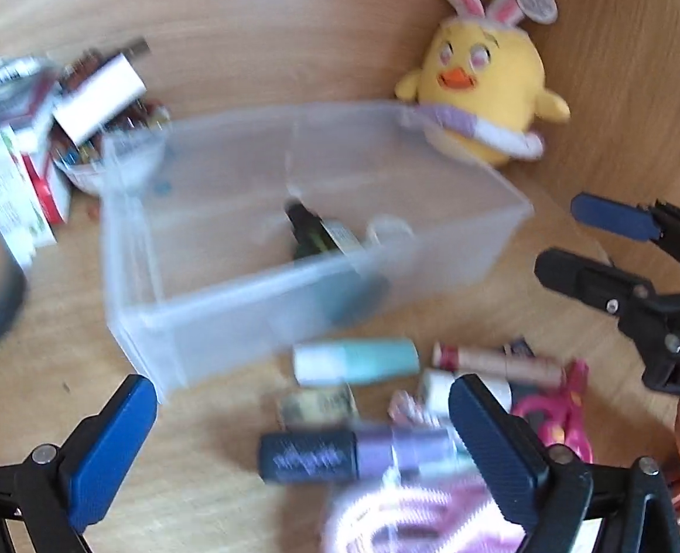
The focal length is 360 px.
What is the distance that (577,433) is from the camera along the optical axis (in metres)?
0.158

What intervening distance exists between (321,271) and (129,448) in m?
0.101

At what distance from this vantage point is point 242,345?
173 millimetres

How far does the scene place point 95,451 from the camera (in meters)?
0.061

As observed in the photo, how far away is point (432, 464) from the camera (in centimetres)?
15.1

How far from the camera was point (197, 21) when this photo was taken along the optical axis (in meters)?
0.252

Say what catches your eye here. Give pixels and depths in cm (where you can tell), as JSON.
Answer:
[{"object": "white tape roll", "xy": [389, 229]}, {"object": "clear plastic bin", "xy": [210, 320]}, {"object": "teal tube", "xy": [356, 361], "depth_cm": 19.4}, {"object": "dark green spray bottle", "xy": [318, 238], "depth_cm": 22.2}, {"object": "dark-capped purple tube", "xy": [339, 455], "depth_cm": 13.9}]

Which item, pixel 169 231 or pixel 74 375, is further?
pixel 169 231

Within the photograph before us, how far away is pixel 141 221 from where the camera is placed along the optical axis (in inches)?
9.48

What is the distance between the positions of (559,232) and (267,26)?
1.228ft

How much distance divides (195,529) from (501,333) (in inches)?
8.99

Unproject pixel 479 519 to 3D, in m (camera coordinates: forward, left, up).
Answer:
(0.123, -0.064, -0.105)

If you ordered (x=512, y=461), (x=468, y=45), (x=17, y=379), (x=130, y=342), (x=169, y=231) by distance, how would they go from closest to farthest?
(x=512, y=461), (x=130, y=342), (x=17, y=379), (x=169, y=231), (x=468, y=45)

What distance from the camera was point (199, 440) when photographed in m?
0.160

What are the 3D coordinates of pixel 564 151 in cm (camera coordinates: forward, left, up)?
(35.6, -27.7, 14.9)

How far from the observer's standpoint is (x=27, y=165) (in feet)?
0.567

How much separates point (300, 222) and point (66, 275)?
0.178 metres

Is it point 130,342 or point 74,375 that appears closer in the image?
point 130,342
